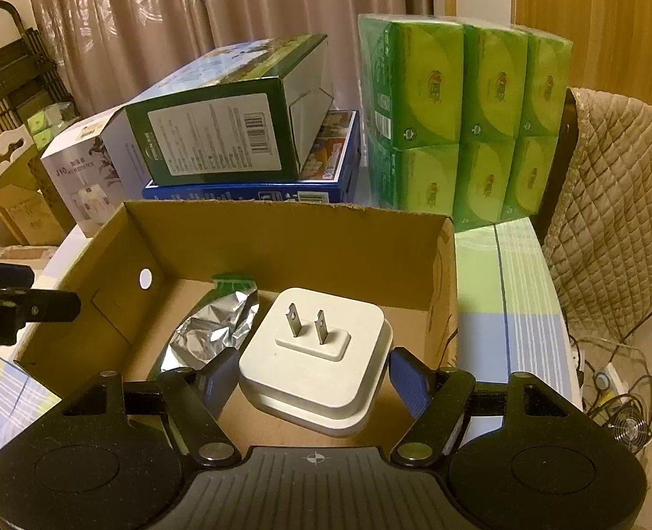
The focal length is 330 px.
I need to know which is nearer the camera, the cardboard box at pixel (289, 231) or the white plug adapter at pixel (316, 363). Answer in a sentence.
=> The white plug adapter is closer to the camera.
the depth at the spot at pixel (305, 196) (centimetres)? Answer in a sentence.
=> I'd estimate 38.0cm.
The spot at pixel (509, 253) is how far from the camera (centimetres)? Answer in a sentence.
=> Its depth is about 39.0cm.
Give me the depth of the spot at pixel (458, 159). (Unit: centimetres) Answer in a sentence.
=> Its depth is about 34.8cm.
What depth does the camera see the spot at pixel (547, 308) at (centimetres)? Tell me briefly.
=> 32.7cm from the camera.
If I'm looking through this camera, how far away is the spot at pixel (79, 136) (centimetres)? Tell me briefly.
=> Close to 38.1cm.
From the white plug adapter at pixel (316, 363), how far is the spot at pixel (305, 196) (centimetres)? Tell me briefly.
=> ~28.2cm
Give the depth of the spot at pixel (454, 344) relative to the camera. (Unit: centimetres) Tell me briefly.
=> Approximately 17.9cm.
